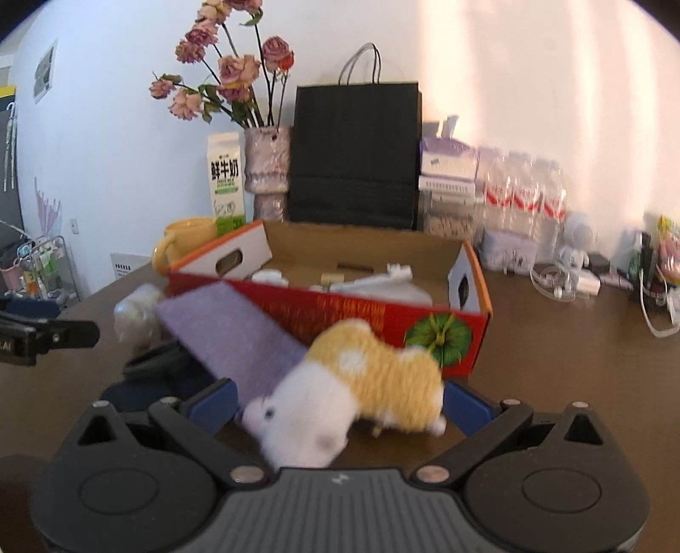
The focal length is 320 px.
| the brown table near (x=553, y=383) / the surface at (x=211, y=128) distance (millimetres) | 943 |
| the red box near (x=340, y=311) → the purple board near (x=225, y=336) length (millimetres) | 100 |
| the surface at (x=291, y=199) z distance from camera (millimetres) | 642 |
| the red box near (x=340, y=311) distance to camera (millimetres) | 274 |
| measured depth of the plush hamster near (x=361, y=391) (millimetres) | 199 |
